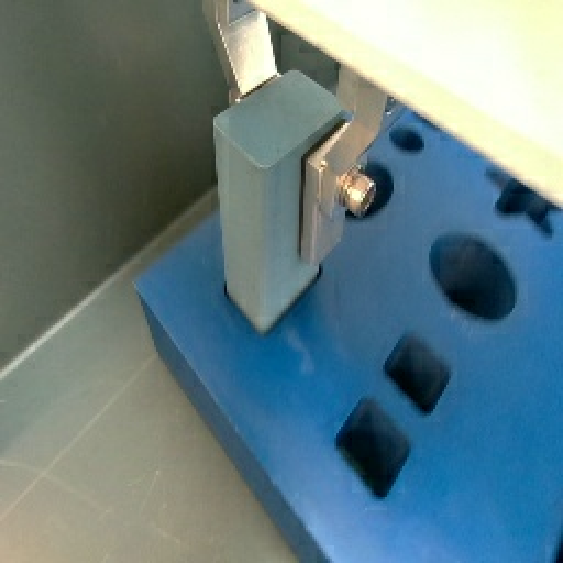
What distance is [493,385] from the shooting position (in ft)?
0.46

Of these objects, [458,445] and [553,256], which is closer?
[458,445]

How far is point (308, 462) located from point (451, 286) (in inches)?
4.89

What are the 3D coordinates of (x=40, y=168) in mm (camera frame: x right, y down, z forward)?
(-120, -43, 173)

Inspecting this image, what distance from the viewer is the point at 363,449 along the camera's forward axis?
0.478 feet

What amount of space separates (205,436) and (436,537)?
10.8 cm

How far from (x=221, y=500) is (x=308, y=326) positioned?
0.248ft

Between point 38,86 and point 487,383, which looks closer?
point 487,383

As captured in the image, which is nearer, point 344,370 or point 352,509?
point 352,509

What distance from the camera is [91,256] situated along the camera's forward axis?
0.671 feet

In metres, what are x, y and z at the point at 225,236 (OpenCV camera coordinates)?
(-0.019, -0.013, 0.131)

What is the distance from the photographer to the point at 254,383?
0.14 m

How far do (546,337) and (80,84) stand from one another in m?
0.24

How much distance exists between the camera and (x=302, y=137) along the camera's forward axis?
0.10m

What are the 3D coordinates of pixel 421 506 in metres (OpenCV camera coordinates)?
(0.050, 0.058, 0.117)

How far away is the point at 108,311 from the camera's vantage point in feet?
0.67

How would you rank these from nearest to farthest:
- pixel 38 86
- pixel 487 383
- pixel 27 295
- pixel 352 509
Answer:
pixel 352 509
pixel 487 383
pixel 38 86
pixel 27 295

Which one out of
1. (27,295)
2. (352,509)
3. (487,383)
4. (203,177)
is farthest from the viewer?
(203,177)

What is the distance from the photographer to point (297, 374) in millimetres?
138

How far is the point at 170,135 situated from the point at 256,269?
135mm

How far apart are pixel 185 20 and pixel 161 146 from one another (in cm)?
5.9

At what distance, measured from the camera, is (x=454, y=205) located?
0.19m

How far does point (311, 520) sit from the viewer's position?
11.4 cm
